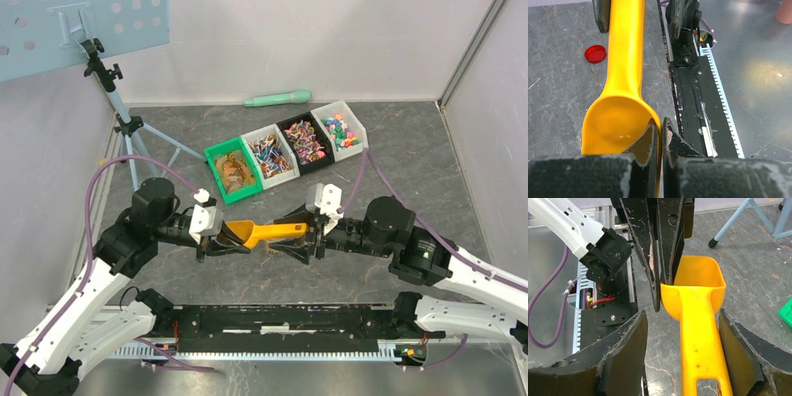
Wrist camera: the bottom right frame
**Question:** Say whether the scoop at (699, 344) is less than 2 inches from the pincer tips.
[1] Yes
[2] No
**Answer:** [1]

